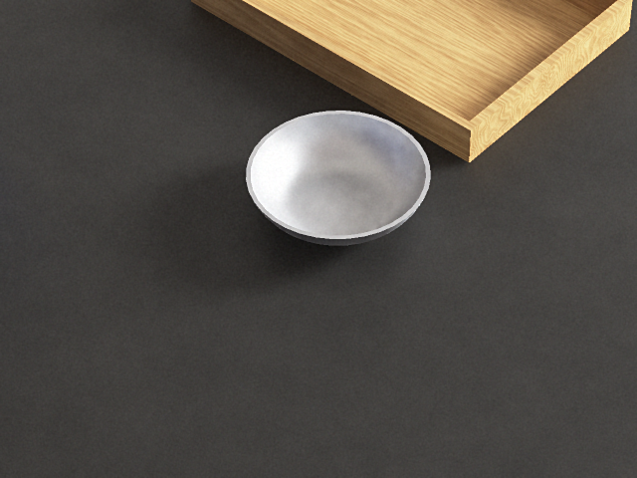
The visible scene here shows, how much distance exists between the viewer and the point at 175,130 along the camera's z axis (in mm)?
1450

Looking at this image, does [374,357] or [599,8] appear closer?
[374,357]

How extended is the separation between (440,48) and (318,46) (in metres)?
0.092

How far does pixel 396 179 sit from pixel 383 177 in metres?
0.010

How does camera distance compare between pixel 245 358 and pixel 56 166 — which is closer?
pixel 245 358

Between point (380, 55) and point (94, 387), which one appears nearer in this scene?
point (94, 387)

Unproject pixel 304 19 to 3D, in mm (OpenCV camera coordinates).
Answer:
(-10, -156, 1525)

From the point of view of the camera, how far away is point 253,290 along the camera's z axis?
1347 millimetres

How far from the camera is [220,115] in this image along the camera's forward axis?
1.461m

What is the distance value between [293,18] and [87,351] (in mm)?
334

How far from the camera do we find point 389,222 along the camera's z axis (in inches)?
54.08

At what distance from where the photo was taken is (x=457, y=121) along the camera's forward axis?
141.0cm

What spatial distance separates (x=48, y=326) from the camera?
52.27 inches

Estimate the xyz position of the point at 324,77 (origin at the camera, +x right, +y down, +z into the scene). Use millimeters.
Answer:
(4, -112, 1484)

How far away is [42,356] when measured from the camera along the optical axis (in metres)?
1.311

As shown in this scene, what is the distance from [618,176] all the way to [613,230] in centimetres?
5.0

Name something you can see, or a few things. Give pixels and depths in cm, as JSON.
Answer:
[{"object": "bowl", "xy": [337, 177], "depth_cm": 141.1}]

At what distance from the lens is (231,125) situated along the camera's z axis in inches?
57.20
